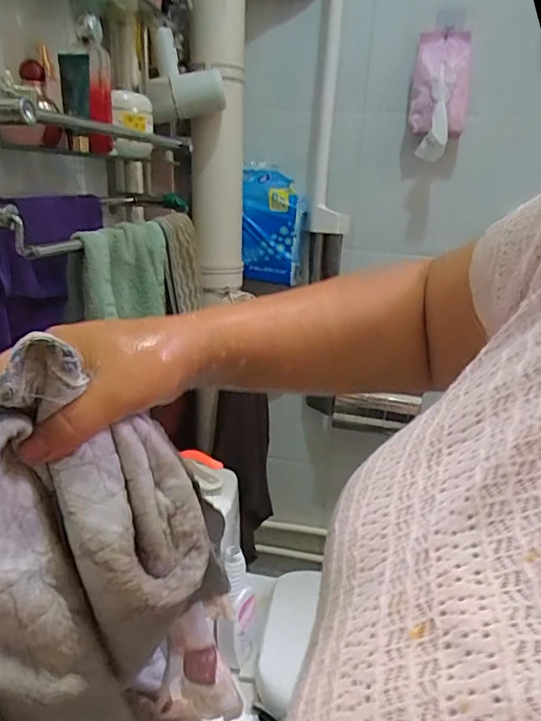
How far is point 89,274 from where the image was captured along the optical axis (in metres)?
0.636

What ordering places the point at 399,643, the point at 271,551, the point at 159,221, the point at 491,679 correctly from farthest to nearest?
the point at 271,551
the point at 159,221
the point at 399,643
the point at 491,679

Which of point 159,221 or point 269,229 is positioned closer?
point 159,221

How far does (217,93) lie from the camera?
1.068 m

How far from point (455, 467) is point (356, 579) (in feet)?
0.196

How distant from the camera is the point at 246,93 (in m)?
1.092

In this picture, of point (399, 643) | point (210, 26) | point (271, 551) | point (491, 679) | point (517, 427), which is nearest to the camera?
point (491, 679)

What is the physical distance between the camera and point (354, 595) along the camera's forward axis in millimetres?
202

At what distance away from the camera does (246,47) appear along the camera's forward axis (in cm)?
109.0

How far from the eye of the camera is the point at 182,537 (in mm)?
319

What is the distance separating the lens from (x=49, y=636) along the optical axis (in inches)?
10.21

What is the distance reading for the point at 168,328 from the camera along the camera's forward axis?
310 mm

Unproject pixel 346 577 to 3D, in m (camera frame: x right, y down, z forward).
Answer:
(0.032, 0.091, 0.215)

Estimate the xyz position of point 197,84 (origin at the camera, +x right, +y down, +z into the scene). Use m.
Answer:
(-0.142, -0.535, 1.000)

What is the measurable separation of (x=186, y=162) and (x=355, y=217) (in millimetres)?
413

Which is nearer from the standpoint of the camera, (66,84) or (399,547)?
(399,547)

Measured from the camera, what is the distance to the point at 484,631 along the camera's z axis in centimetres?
14.6

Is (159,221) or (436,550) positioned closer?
(436,550)

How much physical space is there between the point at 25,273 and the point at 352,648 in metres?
0.565

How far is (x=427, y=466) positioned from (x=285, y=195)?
1044mm

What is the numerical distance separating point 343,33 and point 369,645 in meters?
1.157

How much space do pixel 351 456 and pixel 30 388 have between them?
4.304 feet

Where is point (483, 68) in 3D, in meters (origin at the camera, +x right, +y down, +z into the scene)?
(0.425, -0.582, 1.028)
